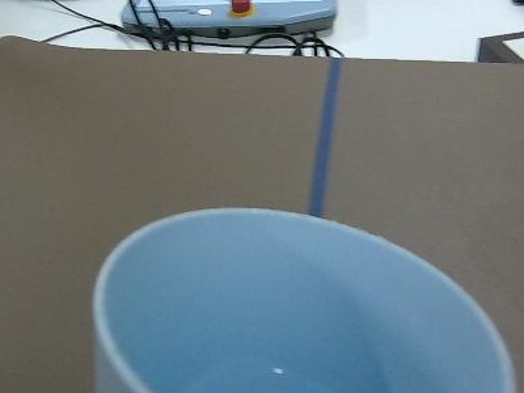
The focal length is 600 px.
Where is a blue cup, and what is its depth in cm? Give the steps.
Location: (419, 355)
Endpoints: (94, 319), (487, 319)
Span in the image = 487 - 94 = 393 px
Physical span ≈ 10.6 cm
Distance from the camera = focal length × physical span / span in the image = 600 × 10.6 / 393 = 16.2 cm
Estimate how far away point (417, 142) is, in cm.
44.5
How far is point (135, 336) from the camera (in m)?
0.169
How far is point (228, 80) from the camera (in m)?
0.534
